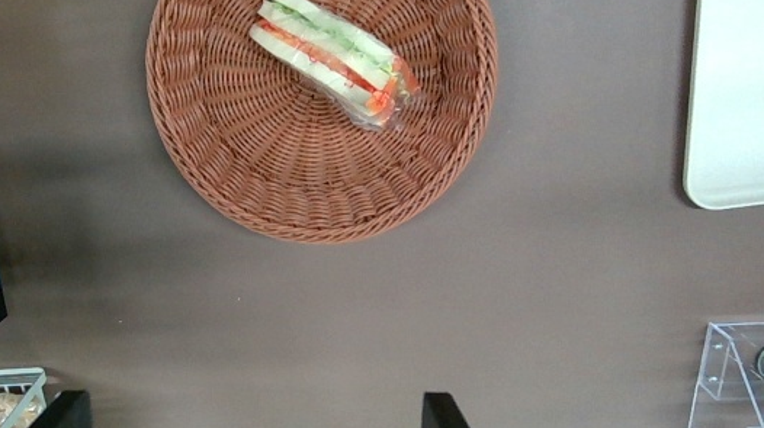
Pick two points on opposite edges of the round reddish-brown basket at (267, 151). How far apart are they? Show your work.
Real size ~ 28.9 cm
Opposite edges: (147, 62), (496, 62)
Size in pixels = 496 - 147 = 349 px
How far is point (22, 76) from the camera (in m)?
0.533
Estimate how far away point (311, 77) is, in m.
0.438
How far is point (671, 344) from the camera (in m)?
0.606
